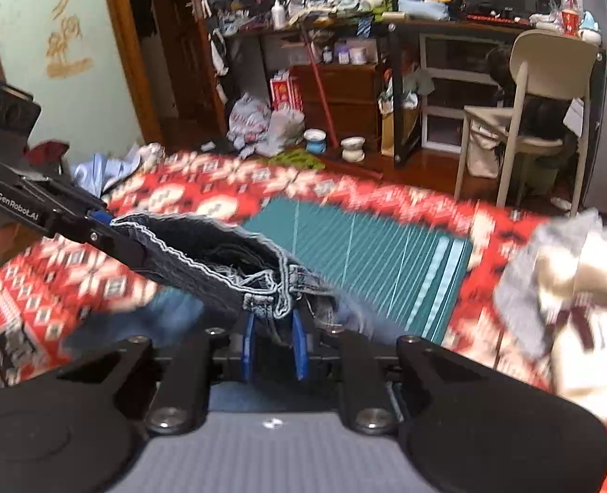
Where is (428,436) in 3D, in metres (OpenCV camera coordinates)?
(0.022, 0.033, 0.051)

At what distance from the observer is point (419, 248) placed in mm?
398

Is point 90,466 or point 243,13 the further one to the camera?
point 243,13

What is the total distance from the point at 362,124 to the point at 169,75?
1.922 metres

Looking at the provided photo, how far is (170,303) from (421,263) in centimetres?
27.8

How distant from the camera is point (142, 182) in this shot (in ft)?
2.122

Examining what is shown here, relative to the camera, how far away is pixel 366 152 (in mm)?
1833

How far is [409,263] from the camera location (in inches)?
14.96

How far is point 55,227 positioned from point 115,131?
5.847 feet

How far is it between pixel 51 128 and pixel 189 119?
1612 mm

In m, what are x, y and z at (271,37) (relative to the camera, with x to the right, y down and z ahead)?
(-0.201, -1.459, 2.142)

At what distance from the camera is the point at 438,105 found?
168.1cm

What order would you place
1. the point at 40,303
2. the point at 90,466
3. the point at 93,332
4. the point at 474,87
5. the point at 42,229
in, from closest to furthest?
the point at 90,466, the point at 42,229, the point at 93,332, the point at 40,303, the point at 474,87

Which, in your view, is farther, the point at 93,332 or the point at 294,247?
the point at 294,247

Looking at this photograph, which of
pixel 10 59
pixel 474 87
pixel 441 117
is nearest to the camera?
pixel 10 59

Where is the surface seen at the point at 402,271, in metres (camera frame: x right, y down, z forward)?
(0.108, 0.028, 0.371)

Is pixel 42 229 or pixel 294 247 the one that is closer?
pixel 42 229

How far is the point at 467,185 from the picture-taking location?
148.3 cm

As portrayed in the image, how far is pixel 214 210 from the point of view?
1.714 feet

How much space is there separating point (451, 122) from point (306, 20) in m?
0.948

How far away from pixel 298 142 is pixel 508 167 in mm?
1381

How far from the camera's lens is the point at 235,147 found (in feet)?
6.772

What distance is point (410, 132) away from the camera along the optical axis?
5.584ft
